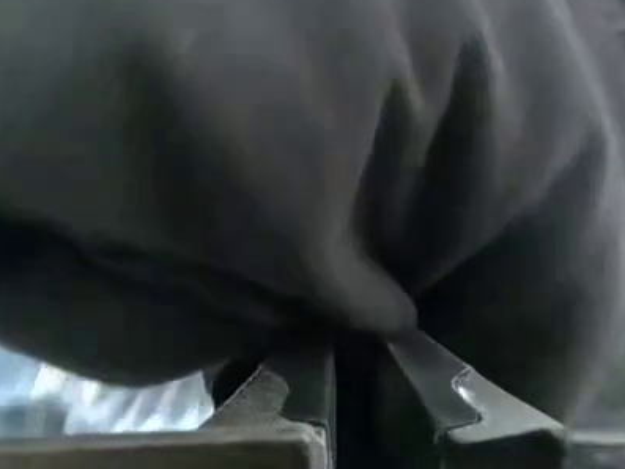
**Report the depth value at the black garment at pixel (x=366, y=318).**
about 8.9 centimetres

**Distance of the point at (x=266, y=282) relative to the point at (x=317, y=304)?**
about 1.0 centimetres

**depth from camera for the point at (x=266, y=282)**
about 8.6 centimetres

**How far does the point at (x=484, y=62) lie from the point of view of this shot?**
about 8.9 centimetres

**How far does the camera sit from the point at (x=317, y=304)?**
about 8.8 centimetres

